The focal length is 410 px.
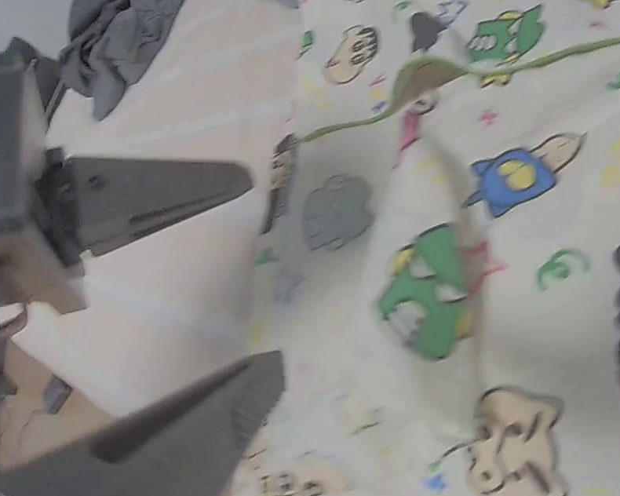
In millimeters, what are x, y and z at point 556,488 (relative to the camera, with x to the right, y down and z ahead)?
(82, 95, 126)

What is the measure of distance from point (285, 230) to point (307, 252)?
0.080ft

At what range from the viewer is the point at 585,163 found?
0.460ft

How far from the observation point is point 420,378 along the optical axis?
172mm

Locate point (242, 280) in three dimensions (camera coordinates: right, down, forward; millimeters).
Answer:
(-42, 21, 266)

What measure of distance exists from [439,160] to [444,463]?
0.450ft

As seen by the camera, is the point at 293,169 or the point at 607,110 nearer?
the point at 607,110

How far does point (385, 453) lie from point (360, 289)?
0.076m

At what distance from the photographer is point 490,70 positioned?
0.174m

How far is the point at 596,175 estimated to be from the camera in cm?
13.6

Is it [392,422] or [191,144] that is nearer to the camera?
[392,422]

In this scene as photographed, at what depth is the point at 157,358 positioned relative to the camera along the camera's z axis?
0.314m

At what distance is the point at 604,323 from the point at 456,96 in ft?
0.425

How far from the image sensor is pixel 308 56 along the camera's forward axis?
0.888 feet

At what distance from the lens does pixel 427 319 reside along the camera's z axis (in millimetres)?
176

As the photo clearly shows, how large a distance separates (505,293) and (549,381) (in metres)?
0.040

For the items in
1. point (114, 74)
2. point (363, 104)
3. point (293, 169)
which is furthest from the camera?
point (114, 74)

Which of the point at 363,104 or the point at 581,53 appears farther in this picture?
the point at 363,104

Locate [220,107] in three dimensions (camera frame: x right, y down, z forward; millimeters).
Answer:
(-82, -118, 350)

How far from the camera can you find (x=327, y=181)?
238 mm

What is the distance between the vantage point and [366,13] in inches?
9.81

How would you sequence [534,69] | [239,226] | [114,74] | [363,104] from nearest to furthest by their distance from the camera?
[534,69]
[363,104]
[239,226]
[114,74]

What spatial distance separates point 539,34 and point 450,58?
0.049 m
